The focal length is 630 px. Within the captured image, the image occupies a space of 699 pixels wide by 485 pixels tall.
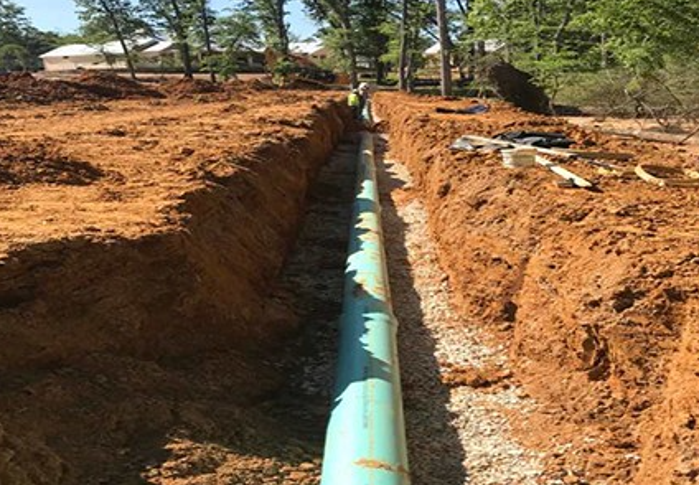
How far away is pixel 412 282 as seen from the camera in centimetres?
926

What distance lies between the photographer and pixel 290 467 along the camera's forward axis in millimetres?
4775

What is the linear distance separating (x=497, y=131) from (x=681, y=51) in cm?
551

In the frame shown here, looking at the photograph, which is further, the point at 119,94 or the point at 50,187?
the point at 119,94

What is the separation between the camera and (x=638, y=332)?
4.73 m

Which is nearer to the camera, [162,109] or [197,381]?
[197,381]

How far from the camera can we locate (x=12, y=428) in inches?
156

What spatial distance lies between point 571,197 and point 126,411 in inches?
207

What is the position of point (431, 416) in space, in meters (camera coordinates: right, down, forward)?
(0.76, 1.61, 5.81)

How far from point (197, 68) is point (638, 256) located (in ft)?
208

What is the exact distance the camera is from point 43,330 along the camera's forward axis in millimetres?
4824

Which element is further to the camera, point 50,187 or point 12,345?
point 50,187

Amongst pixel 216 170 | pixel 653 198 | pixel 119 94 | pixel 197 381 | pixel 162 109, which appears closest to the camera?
pixel 197 381

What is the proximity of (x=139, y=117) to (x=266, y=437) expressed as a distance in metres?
15.0

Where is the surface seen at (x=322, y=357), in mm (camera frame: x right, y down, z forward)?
(-292, 1244, 6840)

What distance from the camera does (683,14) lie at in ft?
48.3

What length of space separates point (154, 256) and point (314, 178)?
919 cm

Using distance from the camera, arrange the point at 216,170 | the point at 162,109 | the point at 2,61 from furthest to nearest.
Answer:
the point at 2,61 → the point at 162,109 → the point at 216,170

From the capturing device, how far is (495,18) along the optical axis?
994 inches

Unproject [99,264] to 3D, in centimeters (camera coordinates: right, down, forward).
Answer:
(-211, 19, 540)

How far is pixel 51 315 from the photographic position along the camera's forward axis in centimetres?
497

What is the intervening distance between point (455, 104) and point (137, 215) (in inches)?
754

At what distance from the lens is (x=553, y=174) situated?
343 inches
